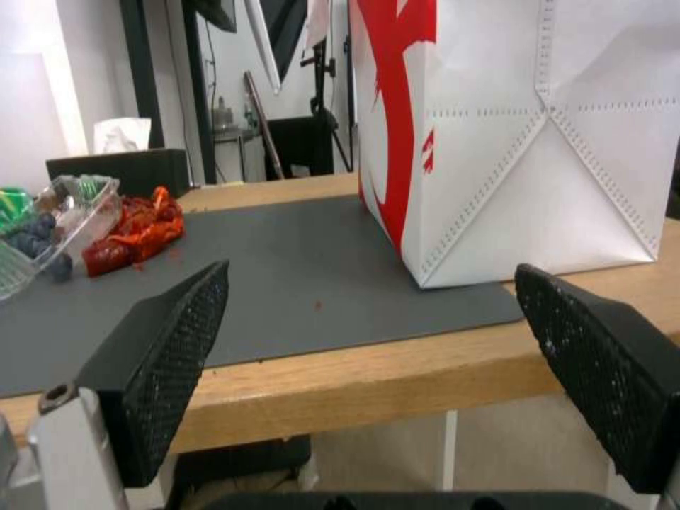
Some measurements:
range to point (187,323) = 9.3 centimeters
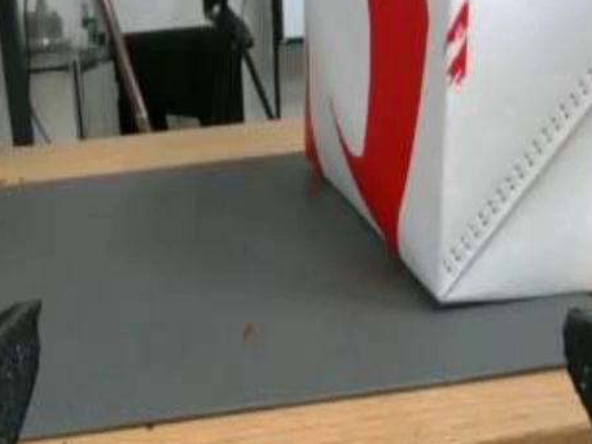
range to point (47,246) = 37.7 centimeters
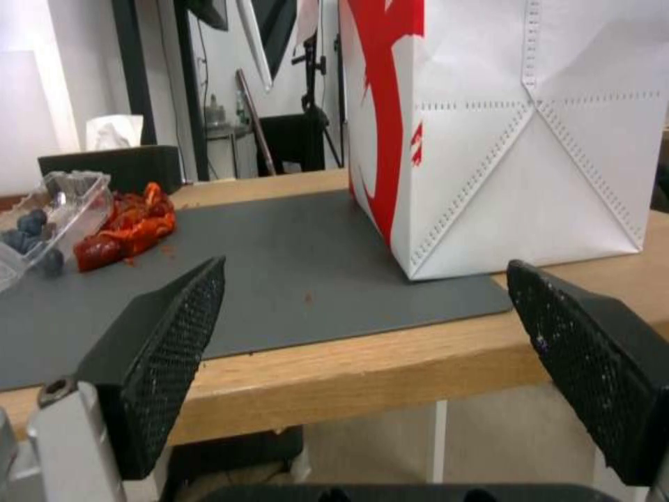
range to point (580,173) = 24.7 centimeters
